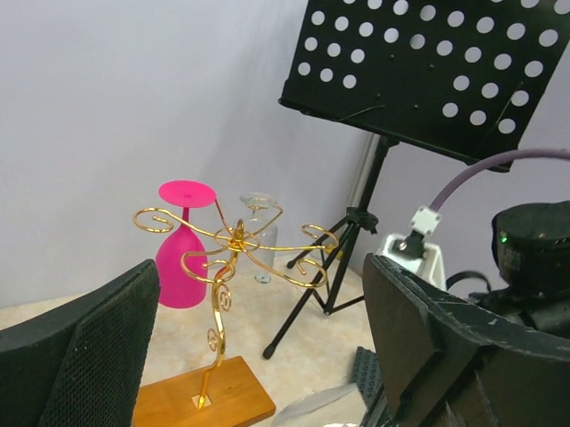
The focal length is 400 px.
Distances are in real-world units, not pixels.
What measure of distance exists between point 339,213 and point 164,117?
62.6 centimetres

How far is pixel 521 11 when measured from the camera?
1.924 ft

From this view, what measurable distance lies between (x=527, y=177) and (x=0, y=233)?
99.4 cm

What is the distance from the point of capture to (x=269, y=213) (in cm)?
58.9

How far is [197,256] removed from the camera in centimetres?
54.2

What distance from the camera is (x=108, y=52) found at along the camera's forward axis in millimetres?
638

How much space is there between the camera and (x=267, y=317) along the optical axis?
866 mm

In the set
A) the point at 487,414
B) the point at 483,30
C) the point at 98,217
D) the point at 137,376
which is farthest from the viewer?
the point at 98,217

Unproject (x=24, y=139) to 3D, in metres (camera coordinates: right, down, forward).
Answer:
(-0.420, -0.119, 0.616)

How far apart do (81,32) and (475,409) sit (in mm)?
709

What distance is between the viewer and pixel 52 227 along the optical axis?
2.313ft

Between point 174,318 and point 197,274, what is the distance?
0.957 feet

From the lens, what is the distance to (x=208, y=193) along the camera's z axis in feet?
1.75

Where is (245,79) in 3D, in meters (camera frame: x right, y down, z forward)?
(-0.082, -0.274, 0.812)

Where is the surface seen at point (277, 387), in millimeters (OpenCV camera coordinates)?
(-14, 308, 702)

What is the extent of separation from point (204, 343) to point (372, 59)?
0.60 metres

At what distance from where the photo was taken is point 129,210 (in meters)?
0.78

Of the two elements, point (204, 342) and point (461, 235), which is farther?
point (461, 235)

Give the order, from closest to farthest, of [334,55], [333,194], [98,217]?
[334,55]
[98,217]
[333,194]

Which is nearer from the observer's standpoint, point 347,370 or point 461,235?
point 347,370

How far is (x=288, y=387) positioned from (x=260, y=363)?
0.07 meters

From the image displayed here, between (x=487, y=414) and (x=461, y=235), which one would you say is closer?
(x=487, y=414)

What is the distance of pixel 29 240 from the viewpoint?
2.265ft
